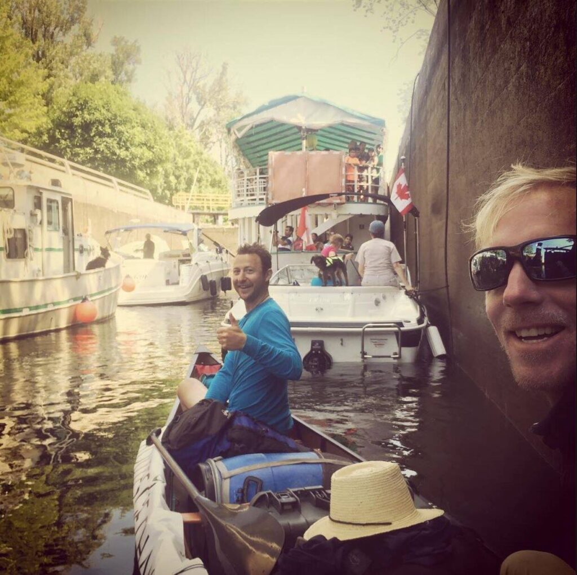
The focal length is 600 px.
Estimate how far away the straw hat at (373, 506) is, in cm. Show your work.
Edge pixels: (305, 540), (441, 509)
Physical size ≈ 32.2 cm
Apparent size = √((441 − 305)² + (540 − 509)²) = 139 px
Distance from the camera = focal length × physical size ÷ apparent size = 600 × 32.2 ÷ 139 = 139.0 cm
